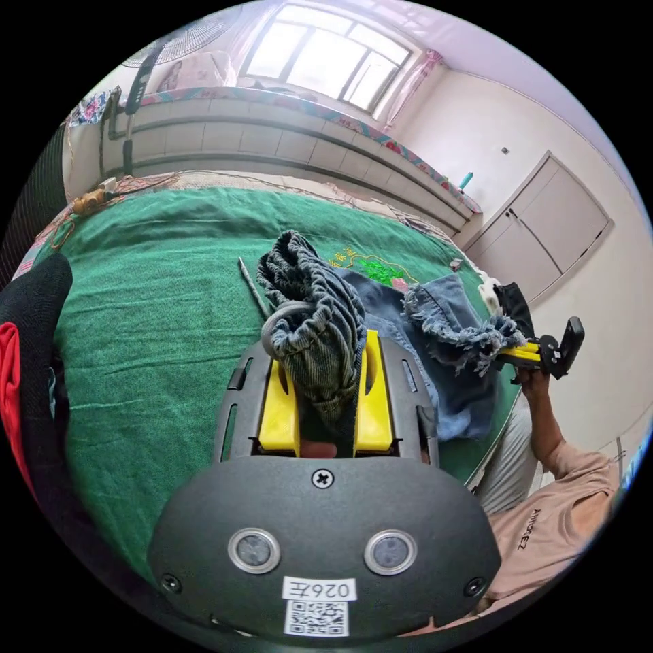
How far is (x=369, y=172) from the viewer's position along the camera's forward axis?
1140 millimetres

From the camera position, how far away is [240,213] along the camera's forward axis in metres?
0.325

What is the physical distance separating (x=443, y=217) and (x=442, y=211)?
10.4cm

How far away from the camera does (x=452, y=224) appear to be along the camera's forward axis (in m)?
1.959

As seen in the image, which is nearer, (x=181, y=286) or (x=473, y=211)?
(x=181, y=286)

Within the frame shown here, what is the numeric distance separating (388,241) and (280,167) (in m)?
0.992

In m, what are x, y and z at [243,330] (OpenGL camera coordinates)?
(-0.108, 0.001, -0.225)

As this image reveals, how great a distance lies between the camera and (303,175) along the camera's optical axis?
3.369ft

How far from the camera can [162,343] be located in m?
0.174

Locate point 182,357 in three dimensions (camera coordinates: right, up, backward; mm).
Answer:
(-169, -29, -179)

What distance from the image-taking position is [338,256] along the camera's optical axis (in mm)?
398

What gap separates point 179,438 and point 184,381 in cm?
6.1

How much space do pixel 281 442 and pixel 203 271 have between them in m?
0.281

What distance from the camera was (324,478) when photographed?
0.157 ft

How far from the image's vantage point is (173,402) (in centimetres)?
15.4

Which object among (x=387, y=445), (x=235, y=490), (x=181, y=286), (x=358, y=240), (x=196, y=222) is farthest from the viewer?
(x=358, y=240)

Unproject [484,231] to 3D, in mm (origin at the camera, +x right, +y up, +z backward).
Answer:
(1952, 1265, -1749)

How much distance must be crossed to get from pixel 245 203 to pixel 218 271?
0.217m

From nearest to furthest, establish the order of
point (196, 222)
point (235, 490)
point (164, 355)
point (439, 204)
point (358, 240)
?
point (235, 490) < point (164, 355) < point (196, 222) < point (358, 240) < point (439, 204)

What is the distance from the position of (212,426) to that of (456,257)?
1075 millimetres

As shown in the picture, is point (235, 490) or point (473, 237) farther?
point (473, 237)

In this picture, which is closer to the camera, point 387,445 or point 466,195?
point 387,445

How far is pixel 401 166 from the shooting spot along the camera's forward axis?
113.3 centimetres
